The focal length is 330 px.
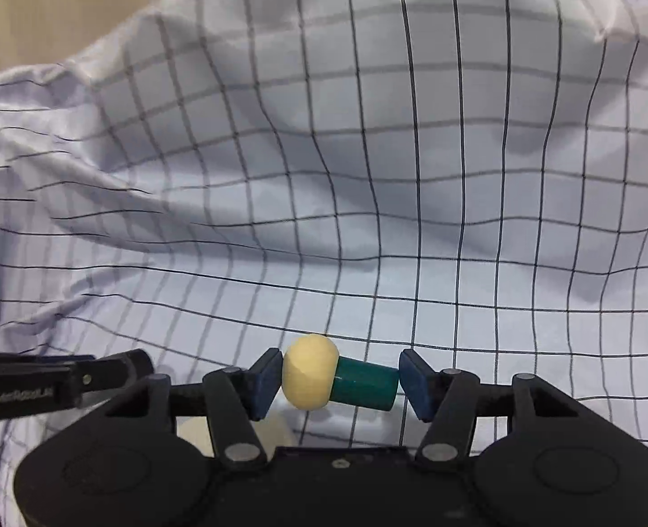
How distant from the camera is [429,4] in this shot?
15.8 cm

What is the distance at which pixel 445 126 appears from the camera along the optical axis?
0.21 metres

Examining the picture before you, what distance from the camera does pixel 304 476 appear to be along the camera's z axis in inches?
1.97

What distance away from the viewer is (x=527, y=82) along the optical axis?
0.17 meters

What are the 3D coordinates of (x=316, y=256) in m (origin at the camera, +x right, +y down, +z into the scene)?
(-0.006, -0.006, 0.296)

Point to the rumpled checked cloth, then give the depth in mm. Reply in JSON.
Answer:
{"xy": [380, 180], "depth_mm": 245}

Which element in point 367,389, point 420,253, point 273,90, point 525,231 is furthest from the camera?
point 420,253

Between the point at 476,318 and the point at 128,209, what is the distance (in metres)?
0.33

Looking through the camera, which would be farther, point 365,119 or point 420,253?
point 420,253

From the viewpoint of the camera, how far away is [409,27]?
0.561 ft

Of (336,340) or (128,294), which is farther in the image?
(128,294)

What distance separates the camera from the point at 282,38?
19.1 cm

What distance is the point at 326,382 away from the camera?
125mm

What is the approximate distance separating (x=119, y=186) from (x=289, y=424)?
0.799 ft

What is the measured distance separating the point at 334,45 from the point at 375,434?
269mm

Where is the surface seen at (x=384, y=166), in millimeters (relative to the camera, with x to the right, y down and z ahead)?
(43, -71, 236)

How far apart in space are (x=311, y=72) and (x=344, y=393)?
0.20 meters

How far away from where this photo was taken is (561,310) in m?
0.24
